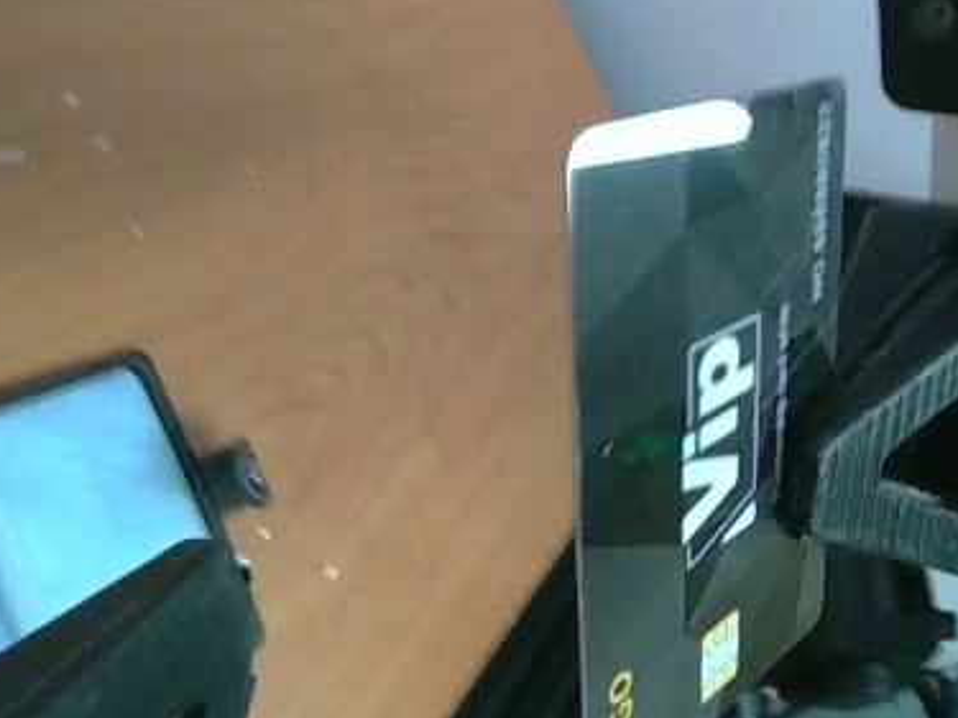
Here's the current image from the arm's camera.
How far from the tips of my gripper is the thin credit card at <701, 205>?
Roughly 4.4 centimeters.

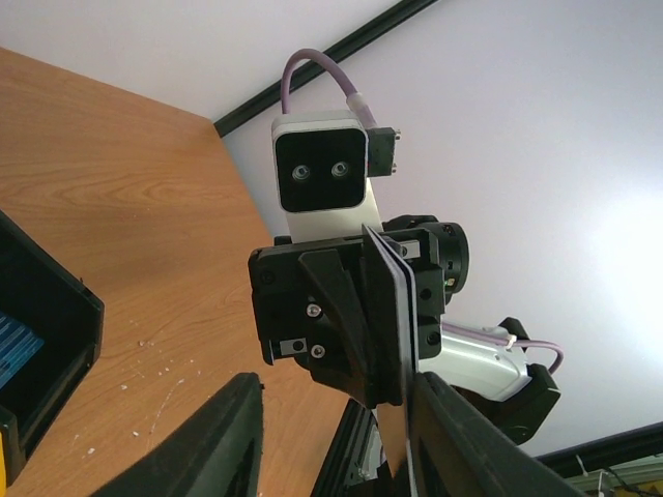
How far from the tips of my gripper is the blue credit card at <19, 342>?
Roughly 33.2 centimeters.

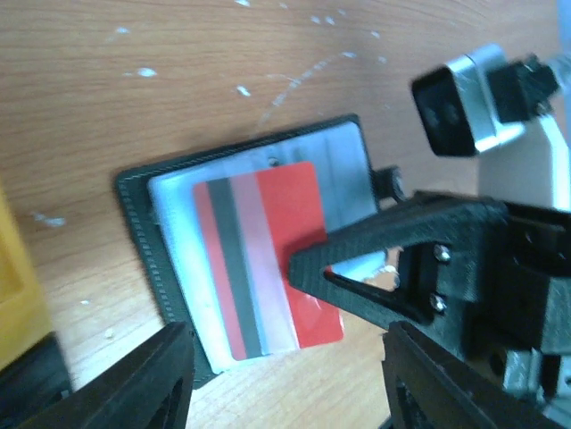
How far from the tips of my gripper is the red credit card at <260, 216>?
Roughly 7.1 centimeters.

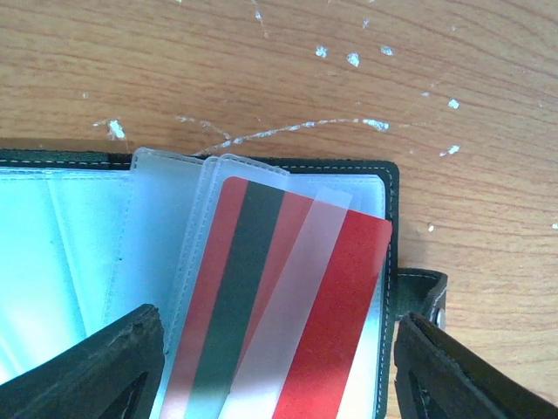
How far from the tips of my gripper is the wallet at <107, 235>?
Roughly 6.1 centimeters.

